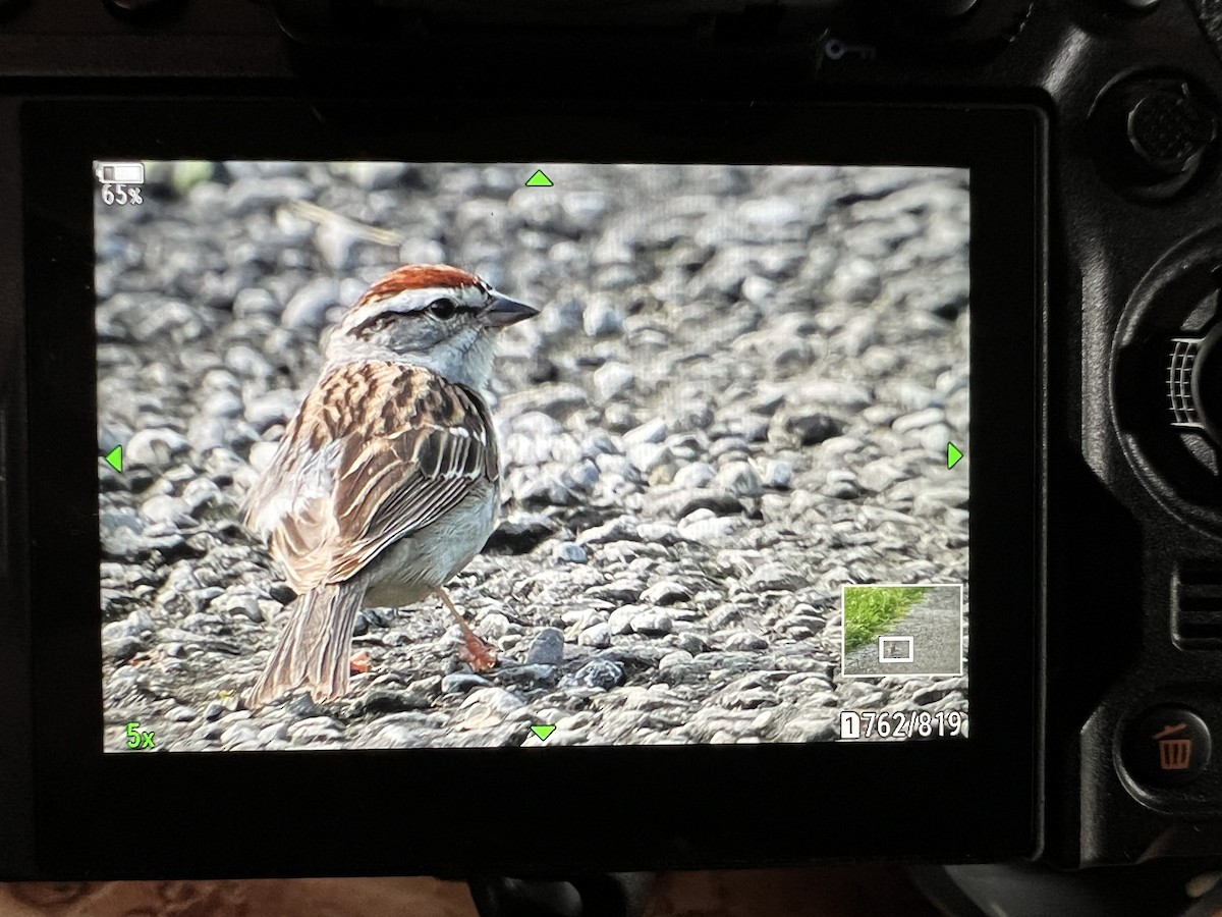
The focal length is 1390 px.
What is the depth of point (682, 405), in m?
0.10
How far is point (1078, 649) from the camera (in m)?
0.10
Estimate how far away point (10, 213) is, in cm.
10.0
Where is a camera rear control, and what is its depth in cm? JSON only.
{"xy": [1166, 747], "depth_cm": 10.4}
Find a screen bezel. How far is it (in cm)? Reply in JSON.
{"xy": [550, 780], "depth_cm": 10.3}
